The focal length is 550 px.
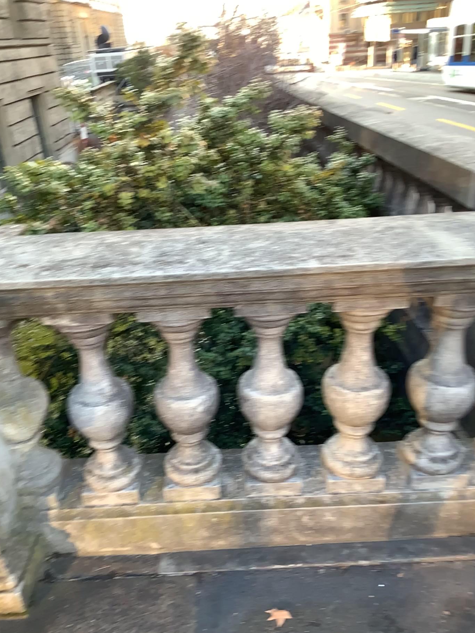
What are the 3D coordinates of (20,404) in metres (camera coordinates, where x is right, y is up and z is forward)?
(-0.66, -0.27, 1.68)

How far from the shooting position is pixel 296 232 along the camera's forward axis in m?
1.49

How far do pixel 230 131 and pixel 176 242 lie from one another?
1.57m

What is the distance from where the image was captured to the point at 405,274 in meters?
1.36

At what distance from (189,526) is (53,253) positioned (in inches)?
40.0

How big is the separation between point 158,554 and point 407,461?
90 centimetres

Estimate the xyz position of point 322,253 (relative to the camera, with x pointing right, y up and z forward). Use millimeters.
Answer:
(212, 159, 1380)

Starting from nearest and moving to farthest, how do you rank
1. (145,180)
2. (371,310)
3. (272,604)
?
(371,310) < (272,604) < (145,180)

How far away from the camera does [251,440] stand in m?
1.90

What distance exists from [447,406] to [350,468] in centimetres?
37

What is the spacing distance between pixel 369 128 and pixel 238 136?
114 cm

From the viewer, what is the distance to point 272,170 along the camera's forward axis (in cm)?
286

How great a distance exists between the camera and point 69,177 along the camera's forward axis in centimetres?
218

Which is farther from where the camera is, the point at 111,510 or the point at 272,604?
the point at 111,510

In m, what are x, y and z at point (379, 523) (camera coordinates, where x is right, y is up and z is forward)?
(0.48, -0.70, 1.87)

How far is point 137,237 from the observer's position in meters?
1.47

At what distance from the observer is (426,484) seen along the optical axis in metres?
1.82

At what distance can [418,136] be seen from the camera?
9.83 feet

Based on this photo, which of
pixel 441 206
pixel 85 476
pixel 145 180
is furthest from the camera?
pixel 441 206

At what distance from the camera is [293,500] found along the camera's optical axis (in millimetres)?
1826

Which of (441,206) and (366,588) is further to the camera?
(441,206)

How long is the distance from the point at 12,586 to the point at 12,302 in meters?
0.90

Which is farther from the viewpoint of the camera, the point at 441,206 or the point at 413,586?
the point at 441,206
